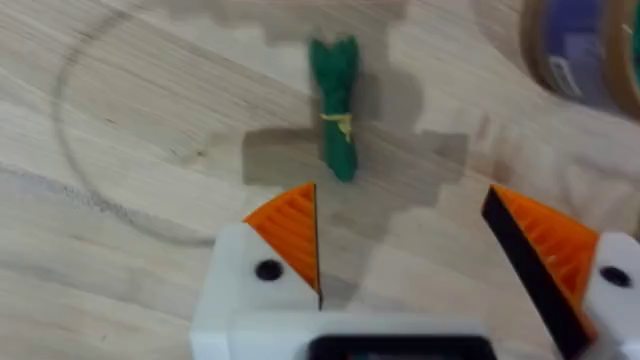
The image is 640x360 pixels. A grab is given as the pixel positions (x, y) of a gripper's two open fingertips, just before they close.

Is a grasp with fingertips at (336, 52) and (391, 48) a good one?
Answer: No

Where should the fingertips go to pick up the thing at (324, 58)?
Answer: [[308, 109], [361, 108]]

